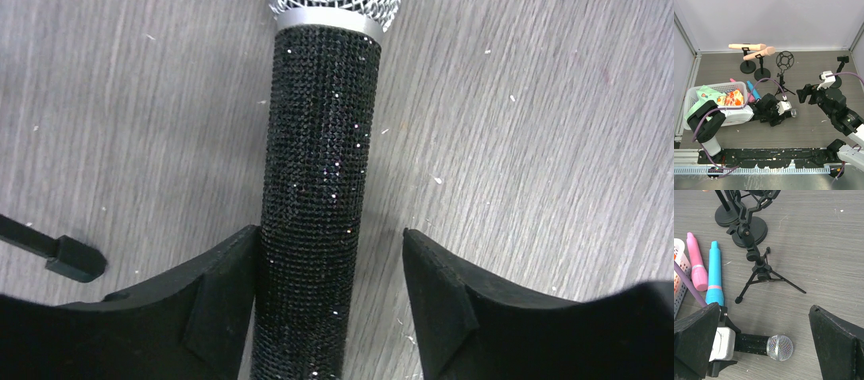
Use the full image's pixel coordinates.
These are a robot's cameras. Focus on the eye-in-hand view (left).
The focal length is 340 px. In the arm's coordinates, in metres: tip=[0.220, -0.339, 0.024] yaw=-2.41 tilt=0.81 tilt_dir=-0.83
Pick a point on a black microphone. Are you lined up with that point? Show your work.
Black microphone: pixel (319, 159)
Spot straight below the gripper: (331, 233)
Offset right in the image ≈ -0.004 m
Offset up in the image ≈ 0.030 m
Image right, in the arm's axes = (cos(yaw), sin(yaw)) = (cos(-2.41), sin(-2.41)) = (-0.744, -0.668)
Image up, in the arm's axes = (-sin(yaw), cos(yaw)) = (0.668, -0.744)
Move = offset right × image right + offset up × image up = -0.004 × (-0.744, -0.668) + 0.030 × (0.668, -0.744) = (0.023, -0.020) m
Target = tip + move = (0.220, -0.339) + (0.023, -0.020) = (0.243, -0.359) m
Distance to move = √(0.023² + (-0.020)²) = 0.030 m
Lined up (within 0.02 m)? 0.030 ≥ 0.02, so no
